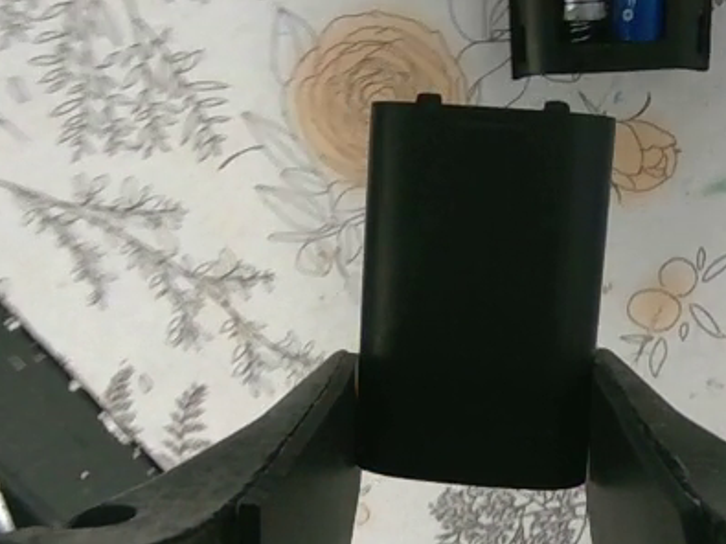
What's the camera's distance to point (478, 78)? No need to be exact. The camera is 0.17 meters from point (478, 78).
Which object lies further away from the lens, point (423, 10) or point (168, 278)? It's point (168, 278).
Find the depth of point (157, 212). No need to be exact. 0.20 meters from the camera.
